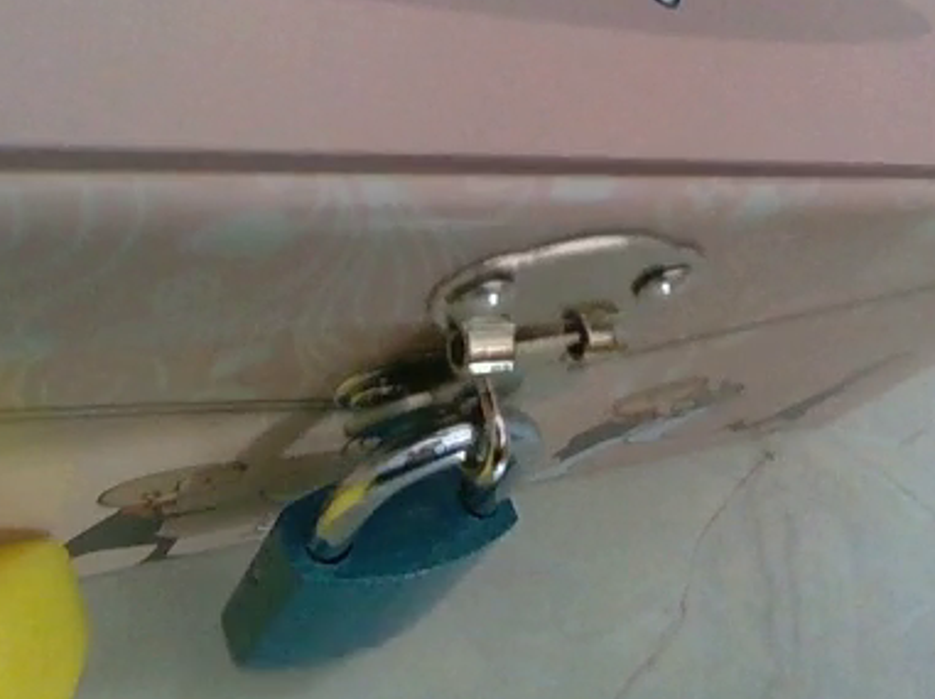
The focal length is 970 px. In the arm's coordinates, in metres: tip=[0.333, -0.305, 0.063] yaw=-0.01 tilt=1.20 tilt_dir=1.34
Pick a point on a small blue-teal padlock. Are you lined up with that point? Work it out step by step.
Small blue-teal padlock: pixel (369, 565)
Going straight down, the gripper lands at: (397, 692)
Error right in the image ≈ -0.016 m
Error up in the image ≈ 0.003 m
Image right, in the arm's axes = (cos(yaw), sin(yaw)) = (cos(-0.01), sin(-0.01)) = (1.000, -0.010)
Image up, in the arm's axes = (-sin(yaw), cos(yaw)) = (0.010, 1.000)
Move = error right × image right + error up × image up = -0.016 × (1.000, -0.010) + 0.003 × (0.010, 1.000) = (-0.016, 0.003) m
Goal = tip + move = (0.333, -0.305) + (-0.016, 0.003) = (0.317, -0.302) m
Length of the move = √((-0.016)² + 0.003²) = 0.016 m
Lined up (within 0.02 m)? 0.016 < 0.02, so yes
